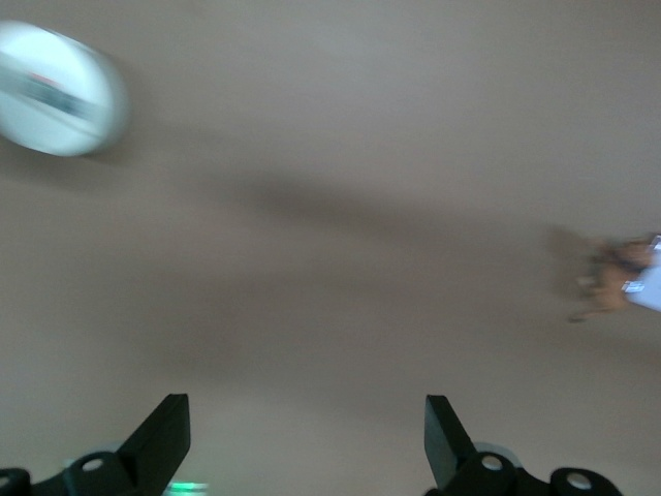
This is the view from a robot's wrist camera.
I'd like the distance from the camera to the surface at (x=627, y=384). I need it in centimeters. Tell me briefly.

About 54.3 centimetres from the camera.

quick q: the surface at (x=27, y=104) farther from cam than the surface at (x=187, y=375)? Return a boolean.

False

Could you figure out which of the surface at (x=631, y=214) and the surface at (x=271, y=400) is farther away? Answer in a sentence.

It's the surface at (x=271, y=400).

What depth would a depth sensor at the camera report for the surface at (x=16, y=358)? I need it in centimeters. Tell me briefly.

About 53.9 centimetres from the camera.

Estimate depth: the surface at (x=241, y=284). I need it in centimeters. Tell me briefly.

About 49.9 centimetres from the camera.

